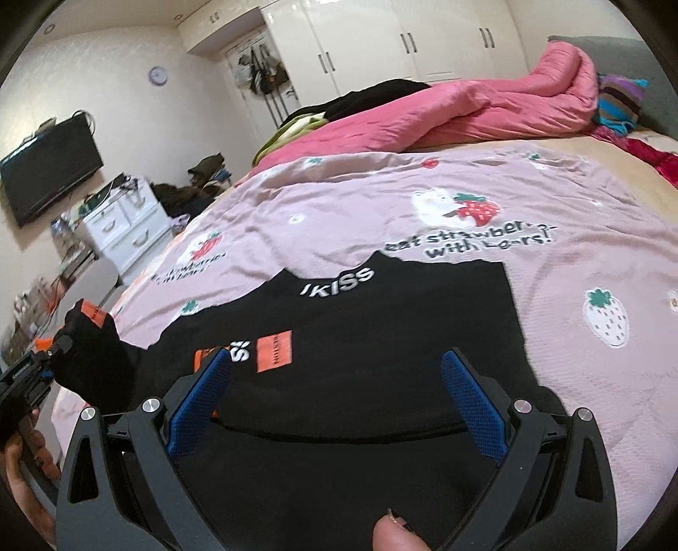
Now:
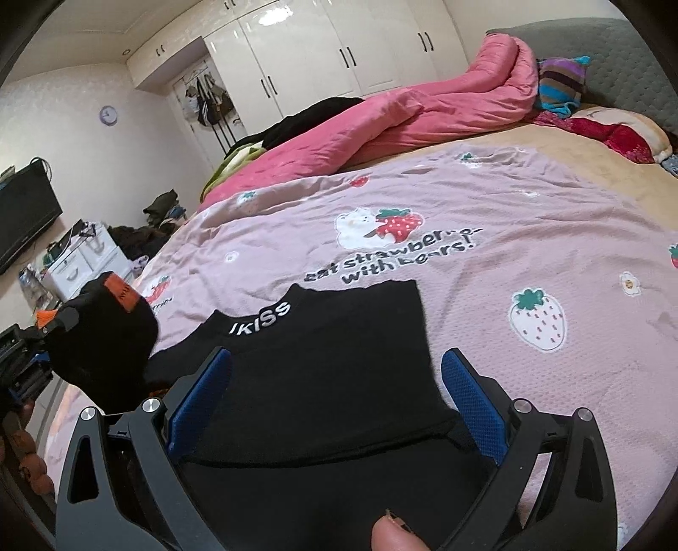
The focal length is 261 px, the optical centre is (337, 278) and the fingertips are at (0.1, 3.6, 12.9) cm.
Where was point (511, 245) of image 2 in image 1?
[583, 246]
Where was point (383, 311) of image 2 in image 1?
[476, 288]
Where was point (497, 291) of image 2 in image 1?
[574, 285]
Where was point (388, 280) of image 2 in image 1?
[477, 259]
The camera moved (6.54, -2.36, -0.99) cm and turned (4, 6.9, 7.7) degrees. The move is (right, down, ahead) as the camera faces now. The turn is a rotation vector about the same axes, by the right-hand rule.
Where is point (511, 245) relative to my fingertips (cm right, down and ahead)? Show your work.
Same point in image 1: (583, 246)
Lens distortion: too large to triangulate
Depth ≈ 26.5 cm
Right of the camera ≈ 21.3 cm
Down from the camera ≈ -4.1 cm
From the fingertips = (right, down, depth) - fingertips = (21.3, -4.1, 26.5) - (0.1, 3.6, 12.9) = (21.2, -7.7, 13.6) cm
Between the fingers? no
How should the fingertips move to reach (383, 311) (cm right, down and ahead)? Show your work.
Same point in image 1: (476, 288)
Lens distortion: too large to triangulate
Depth ≈ 25.7 cm
Right of the camera ≈ 4.7 cm
Down from the camera ≈ 3.3 cm
From the fingertips = (right, down, depth) - fingertips = (4.7, 3.3, 25.7) - (0.1, 3.6, 12.9) = (4.6, -0.3, 12.8) cm
Between the fingers? no
